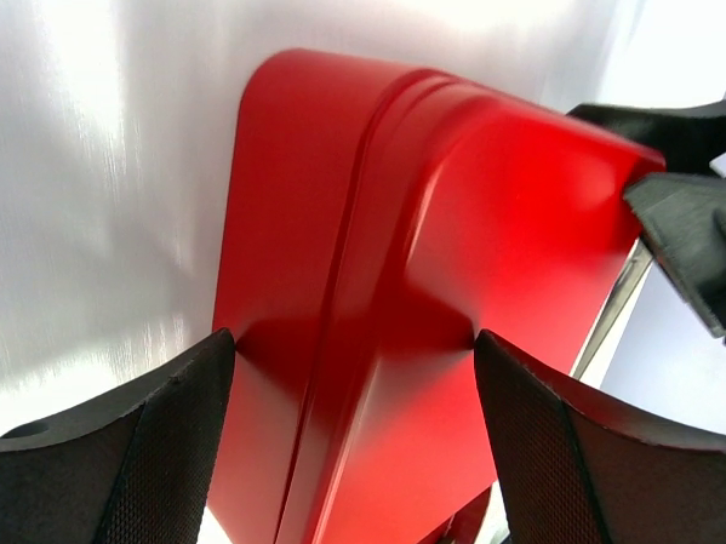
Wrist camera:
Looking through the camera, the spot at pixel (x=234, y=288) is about 0.148 meters away.
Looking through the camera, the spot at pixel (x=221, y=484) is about 0.167 meters away.
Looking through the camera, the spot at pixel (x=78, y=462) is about 0.064 meters away.
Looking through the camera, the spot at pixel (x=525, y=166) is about 0.123 meters away.
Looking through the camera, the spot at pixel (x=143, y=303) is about 0.142 meters away.
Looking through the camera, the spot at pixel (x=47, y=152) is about 0.110 meters away.
